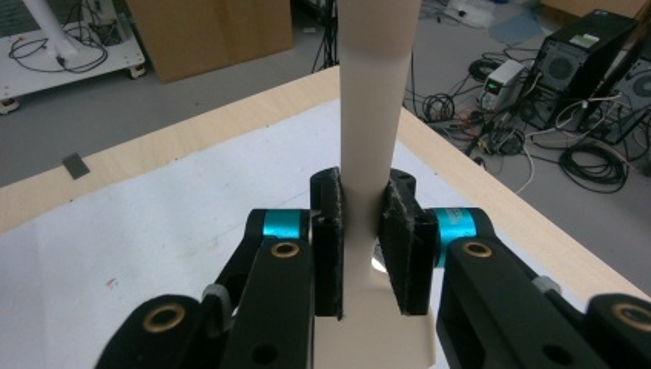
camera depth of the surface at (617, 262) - 1.0 meters
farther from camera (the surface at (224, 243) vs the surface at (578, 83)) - the surface at (578, 83)
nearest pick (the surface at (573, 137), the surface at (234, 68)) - the surface at (573, 137)
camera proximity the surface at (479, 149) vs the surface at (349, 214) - the surface at (349, 214)
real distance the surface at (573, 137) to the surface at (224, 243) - 1.6 meters
